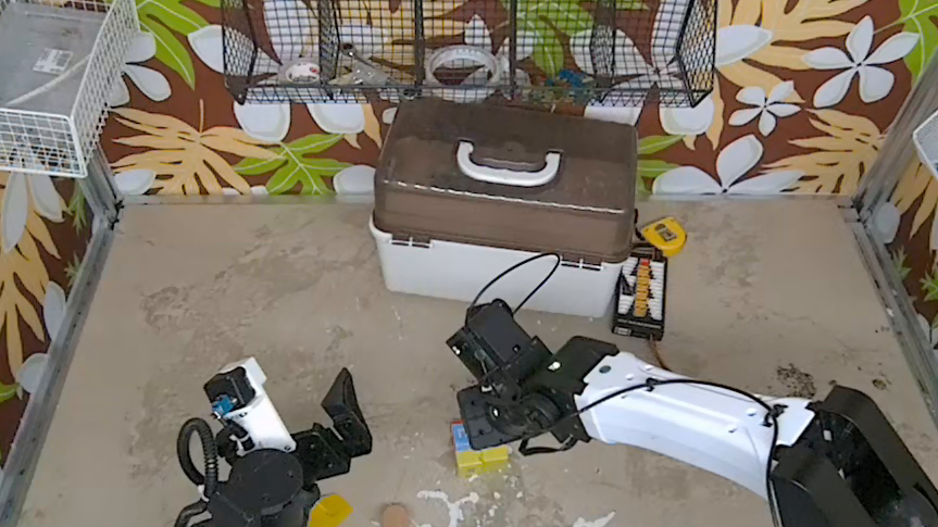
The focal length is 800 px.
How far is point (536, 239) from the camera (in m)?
0.96
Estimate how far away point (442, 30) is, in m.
1.00
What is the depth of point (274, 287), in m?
1.12
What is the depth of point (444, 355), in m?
1.05
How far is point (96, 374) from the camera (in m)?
1.04
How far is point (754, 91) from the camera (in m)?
1.12
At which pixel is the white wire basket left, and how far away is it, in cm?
(25, 65), 87.3 cm
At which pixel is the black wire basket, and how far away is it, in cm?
(422, 16), 98.5 cm
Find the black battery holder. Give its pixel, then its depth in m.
(641, 289), 1.103 m
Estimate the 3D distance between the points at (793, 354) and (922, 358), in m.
0.20
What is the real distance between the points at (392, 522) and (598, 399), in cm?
38.3
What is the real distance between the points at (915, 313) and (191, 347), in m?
1.03
